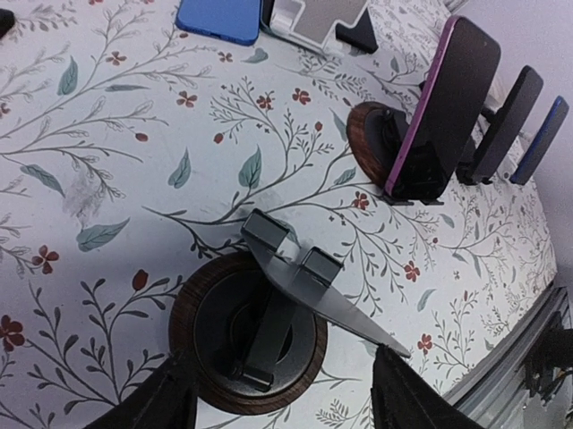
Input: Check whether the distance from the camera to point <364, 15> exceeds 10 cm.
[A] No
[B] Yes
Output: B
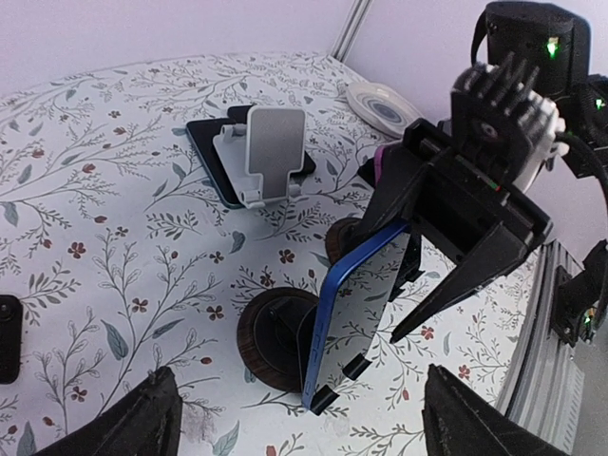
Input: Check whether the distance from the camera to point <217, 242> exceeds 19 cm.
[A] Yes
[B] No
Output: A
